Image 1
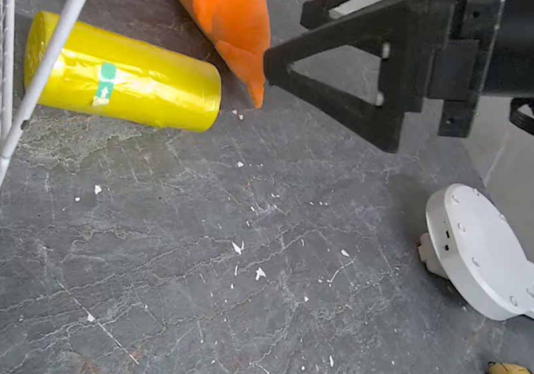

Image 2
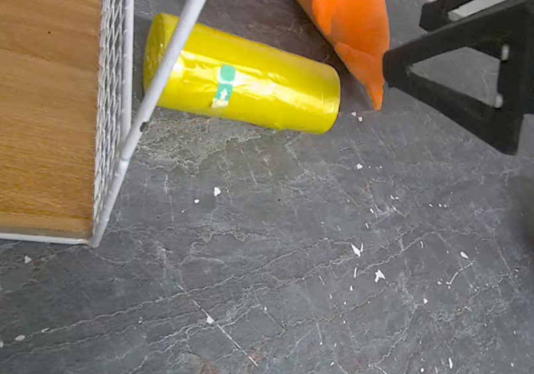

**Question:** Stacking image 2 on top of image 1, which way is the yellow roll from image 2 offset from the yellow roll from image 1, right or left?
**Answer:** right

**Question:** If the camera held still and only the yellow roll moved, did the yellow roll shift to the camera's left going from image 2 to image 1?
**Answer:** yes

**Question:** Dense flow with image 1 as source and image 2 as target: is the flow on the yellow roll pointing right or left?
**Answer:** right

